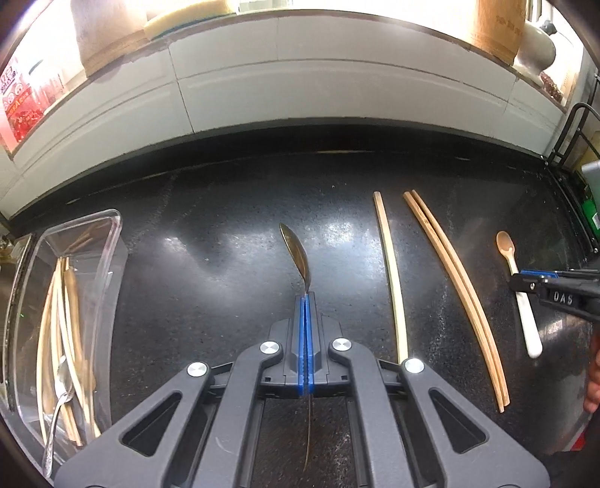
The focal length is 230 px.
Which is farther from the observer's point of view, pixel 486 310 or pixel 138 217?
pixel 138 217

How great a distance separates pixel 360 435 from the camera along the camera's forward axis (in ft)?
0.14

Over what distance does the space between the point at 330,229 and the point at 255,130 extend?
5.75 inches

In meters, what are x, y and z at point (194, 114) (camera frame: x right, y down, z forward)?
(-0.126, -0.153, 0.222)

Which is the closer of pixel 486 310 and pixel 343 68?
pixel 486 310

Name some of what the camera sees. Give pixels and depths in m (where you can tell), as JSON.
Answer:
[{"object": "silver metal utensil", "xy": [60, 398]}, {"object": "gold spoon", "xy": [296, 251]}, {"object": "clear plastic container", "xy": [112, 233]}, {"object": "single pale chopstick", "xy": [392, 270], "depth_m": 0.177}]

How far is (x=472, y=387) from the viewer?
0.12m

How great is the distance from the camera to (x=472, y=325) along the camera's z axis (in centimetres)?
14.8

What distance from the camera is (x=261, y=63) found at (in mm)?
183

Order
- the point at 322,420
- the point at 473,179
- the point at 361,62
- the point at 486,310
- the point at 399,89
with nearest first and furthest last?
the point at 322,420, the point at 486,310, the point at 361,62, the point at 399,89, the point at 473,179

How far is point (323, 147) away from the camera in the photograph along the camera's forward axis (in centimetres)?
26.4

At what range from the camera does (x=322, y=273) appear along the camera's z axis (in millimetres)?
182

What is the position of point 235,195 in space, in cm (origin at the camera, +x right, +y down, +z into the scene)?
(-6.8, -5.1, 23.3)

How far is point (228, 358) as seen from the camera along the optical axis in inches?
5.78

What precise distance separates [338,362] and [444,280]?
151 millimetres

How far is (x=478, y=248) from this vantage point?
189mm

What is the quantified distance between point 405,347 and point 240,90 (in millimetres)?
288

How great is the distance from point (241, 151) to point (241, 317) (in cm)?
19.5
